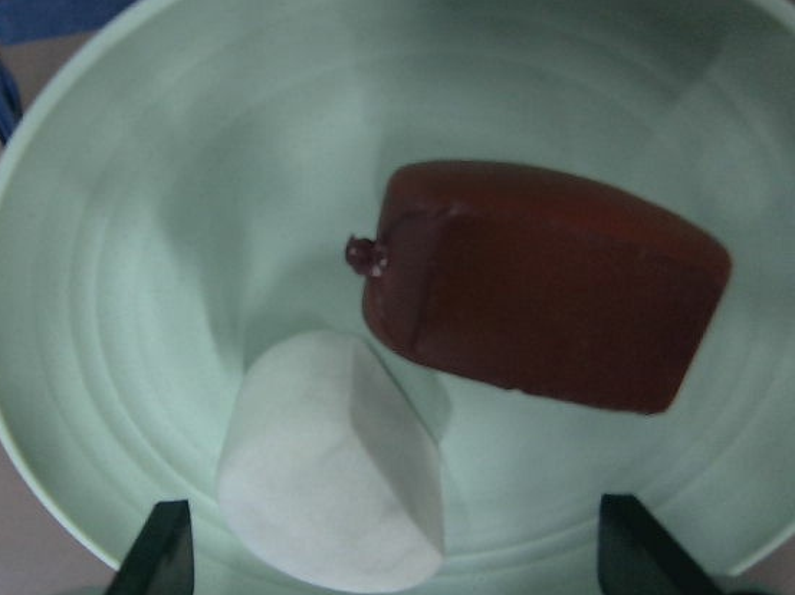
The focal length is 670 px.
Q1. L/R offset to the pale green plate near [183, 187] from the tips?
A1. left 1.8 in

